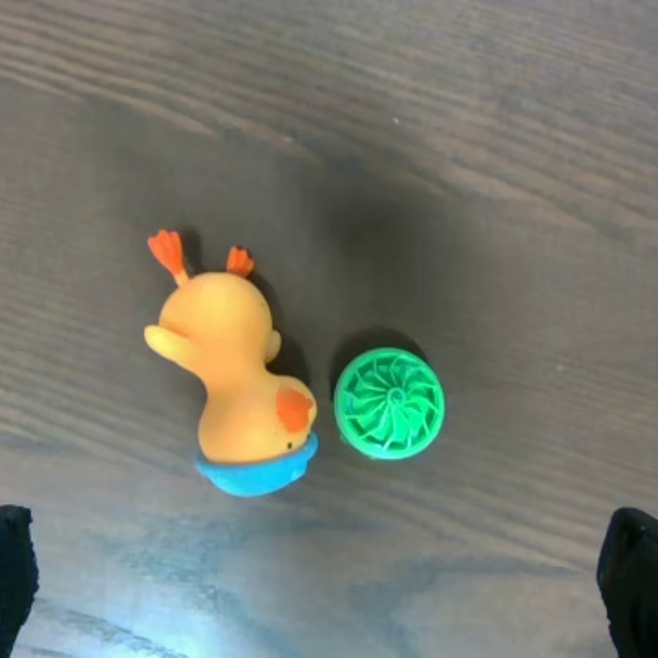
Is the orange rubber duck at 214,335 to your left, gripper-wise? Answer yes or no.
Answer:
Yes
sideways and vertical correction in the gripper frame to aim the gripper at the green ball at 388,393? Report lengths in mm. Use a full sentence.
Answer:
To line the gripper up with the green ball at 388,393 in its own frame, it should move 36mm right and 74mm down.
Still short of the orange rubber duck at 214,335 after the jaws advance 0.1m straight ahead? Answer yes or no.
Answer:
Yes
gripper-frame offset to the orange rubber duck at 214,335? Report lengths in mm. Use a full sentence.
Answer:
Measured from the fingertips in the tool frame, the orange rubber duck at 214,335 lies 41mm left, 43mm down and 159mm forward.
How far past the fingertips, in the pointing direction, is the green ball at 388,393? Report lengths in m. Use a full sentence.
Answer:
In the gripper's forward direction, the gap from the tips to the green ball at 388,393 measures 0.161m.
